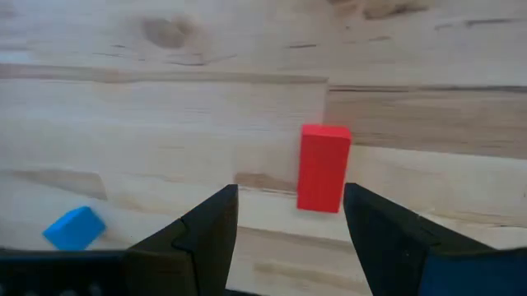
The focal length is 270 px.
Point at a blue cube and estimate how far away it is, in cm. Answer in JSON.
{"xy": [79, 226], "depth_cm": 24.8}
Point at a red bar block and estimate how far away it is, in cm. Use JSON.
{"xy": [326, 140], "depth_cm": 15.8}
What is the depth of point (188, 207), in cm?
23.7
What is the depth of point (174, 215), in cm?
24.6
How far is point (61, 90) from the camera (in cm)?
20.4
